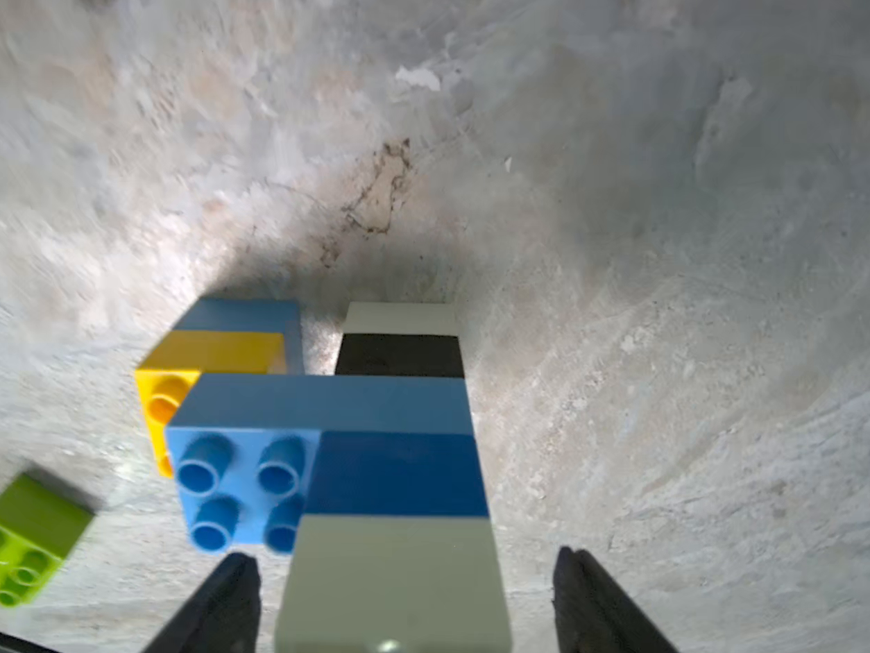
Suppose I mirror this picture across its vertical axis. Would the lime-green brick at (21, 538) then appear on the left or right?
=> Right
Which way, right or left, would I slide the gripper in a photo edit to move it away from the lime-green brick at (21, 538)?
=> Right
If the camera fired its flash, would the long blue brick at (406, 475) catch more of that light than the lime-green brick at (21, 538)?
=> Yes
